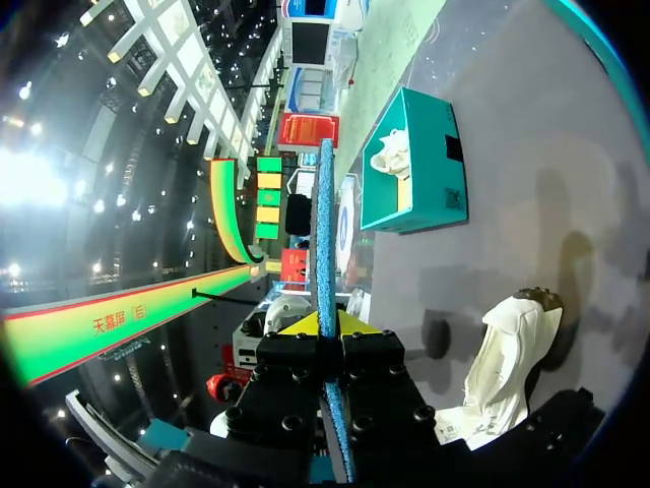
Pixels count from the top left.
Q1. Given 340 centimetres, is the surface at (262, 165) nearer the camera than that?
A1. no

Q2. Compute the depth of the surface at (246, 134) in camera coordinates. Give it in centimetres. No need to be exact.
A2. Looks like 779 centimetres.

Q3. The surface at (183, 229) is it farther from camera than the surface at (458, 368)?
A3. yes

